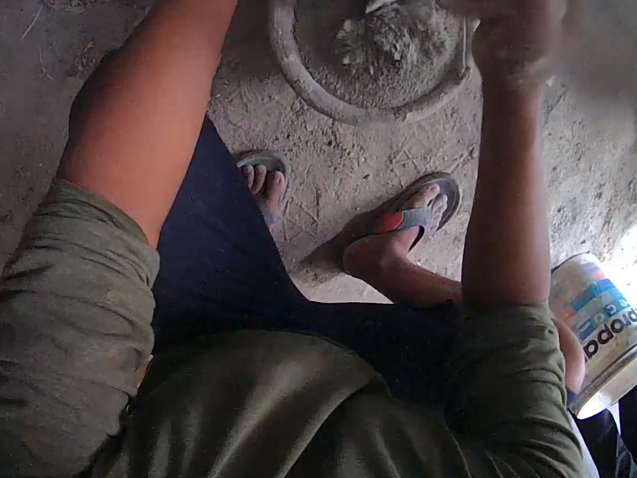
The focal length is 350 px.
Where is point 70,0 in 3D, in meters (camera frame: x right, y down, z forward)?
(-0.396, -0.393, 0.349)

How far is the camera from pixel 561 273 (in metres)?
0.77

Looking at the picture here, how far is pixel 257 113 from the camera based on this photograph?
1.744ft

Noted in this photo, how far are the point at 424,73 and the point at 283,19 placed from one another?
173 millimetres

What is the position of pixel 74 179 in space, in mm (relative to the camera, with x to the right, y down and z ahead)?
(-150, -36, 171)

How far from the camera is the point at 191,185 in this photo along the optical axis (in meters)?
0.29

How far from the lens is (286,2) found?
0.985ft

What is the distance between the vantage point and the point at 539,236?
254mm

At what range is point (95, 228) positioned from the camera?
16.1cm

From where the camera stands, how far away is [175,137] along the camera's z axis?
204mm

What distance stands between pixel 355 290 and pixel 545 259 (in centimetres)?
50.5

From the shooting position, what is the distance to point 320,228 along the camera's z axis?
0.66m

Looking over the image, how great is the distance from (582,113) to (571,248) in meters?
0.38

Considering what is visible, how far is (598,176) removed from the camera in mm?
633

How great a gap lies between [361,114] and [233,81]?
0.761 feet

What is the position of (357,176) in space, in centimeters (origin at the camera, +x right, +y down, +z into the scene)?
(7.1, -11.2, 61.7)
